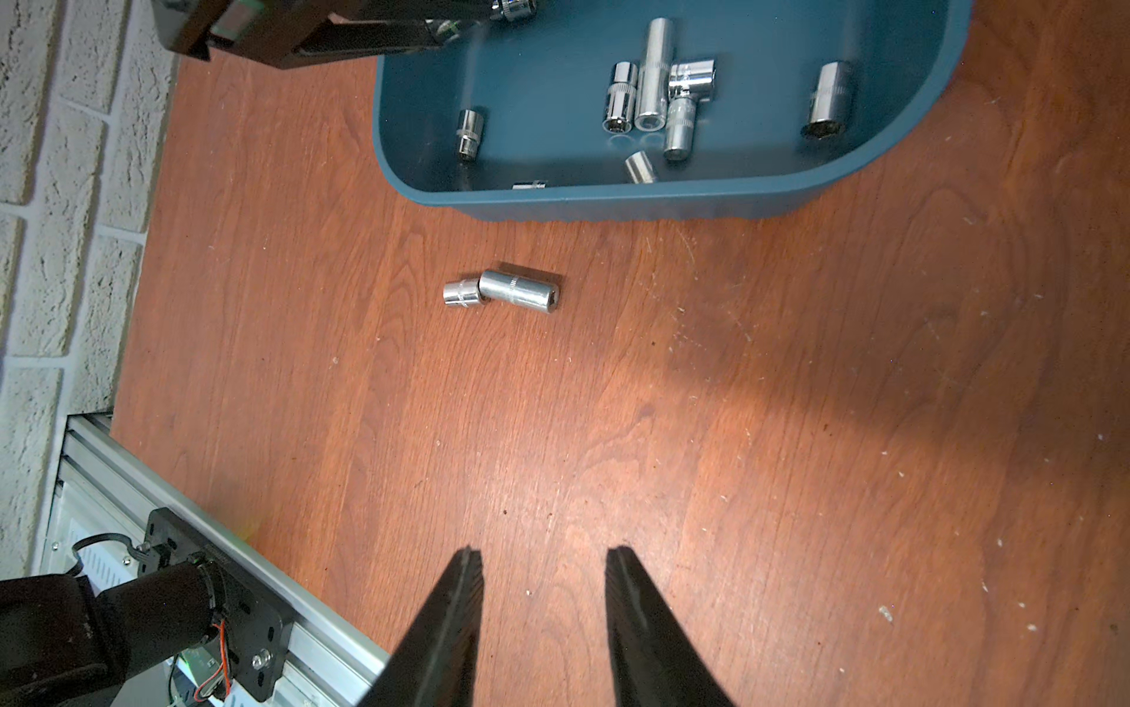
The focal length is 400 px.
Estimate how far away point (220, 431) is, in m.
0.359
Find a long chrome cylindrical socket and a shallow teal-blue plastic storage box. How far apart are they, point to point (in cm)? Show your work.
Long chrome cylindrical socket: pixel (621, 89), depth: about 21.3 cm
Shallow teal-blue plastic storage box: pixel (531, 75), depth: about 24.8 cm
Gap across the image: about 5.9 cm
Depth gap = 24.8 - 21.3 = 3.5 cm
Total distance = sqrt(gap across the image^2 + depth gap^2) = sqrt(5.9^2 + 3.5^2) = 6.9 cm
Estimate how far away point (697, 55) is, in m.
0.211
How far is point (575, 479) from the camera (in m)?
0.230
